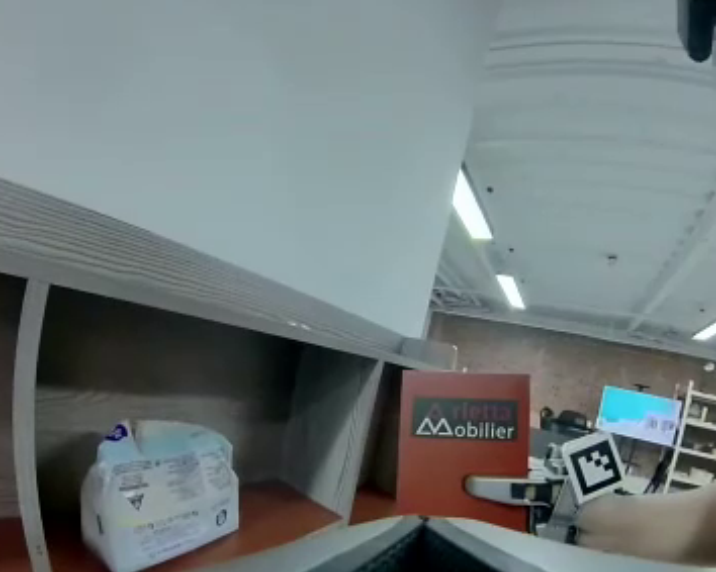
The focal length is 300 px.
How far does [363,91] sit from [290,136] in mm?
183

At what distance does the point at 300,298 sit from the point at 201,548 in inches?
12.07

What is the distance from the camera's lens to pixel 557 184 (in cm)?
215.0

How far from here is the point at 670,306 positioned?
9.020 ft

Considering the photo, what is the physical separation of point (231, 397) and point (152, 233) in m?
0.198

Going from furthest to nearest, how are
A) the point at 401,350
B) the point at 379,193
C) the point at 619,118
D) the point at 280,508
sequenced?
the point at 619,118 > the point at 401,350 > the point at 379,193 > the point at 280,508

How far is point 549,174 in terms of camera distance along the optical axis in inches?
82.55

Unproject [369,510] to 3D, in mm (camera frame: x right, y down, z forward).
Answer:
(4, 386, 440)

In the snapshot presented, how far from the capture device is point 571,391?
358.2cm

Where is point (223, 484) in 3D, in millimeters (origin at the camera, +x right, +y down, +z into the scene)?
(-135, 175, 244)

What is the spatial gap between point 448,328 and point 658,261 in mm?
3326

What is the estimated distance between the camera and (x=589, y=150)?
169.9 centimetres

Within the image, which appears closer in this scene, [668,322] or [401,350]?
[401,350]

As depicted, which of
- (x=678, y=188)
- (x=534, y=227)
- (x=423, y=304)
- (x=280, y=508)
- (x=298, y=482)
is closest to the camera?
(x=280, y=508)

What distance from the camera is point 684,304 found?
100.53 inches

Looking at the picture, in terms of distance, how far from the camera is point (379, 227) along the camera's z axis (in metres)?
0.564

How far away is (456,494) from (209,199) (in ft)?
1.436

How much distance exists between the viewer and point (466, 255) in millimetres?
3963

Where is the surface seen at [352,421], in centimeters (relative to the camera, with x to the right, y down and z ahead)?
(-1.1, 16.1, 34.5)

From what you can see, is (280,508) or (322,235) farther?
(322,235)

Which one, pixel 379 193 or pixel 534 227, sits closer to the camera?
pixel 379 193

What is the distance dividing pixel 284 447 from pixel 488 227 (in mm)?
2337

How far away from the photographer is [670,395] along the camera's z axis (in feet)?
9.175
